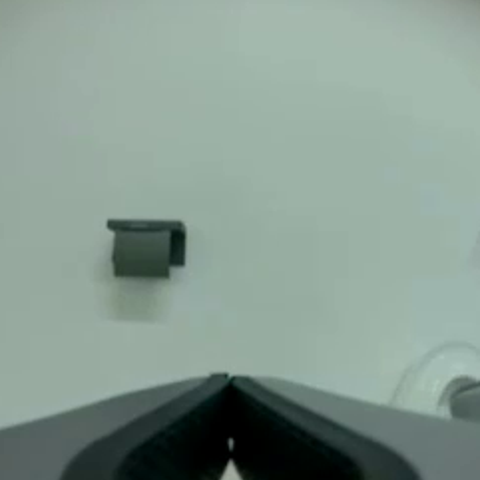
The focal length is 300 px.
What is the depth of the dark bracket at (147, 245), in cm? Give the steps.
Real span: about 13.0 cm
Edge pixels: (147, 220), (147, 277)
Span in pixels = 277 - 220 = 57 px
Depth = focal length * real span / span in pixels = 300 * 13.0 / 57 = 68.4 cm
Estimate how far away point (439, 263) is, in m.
0.797
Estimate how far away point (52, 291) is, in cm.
72.0
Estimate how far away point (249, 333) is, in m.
0.733
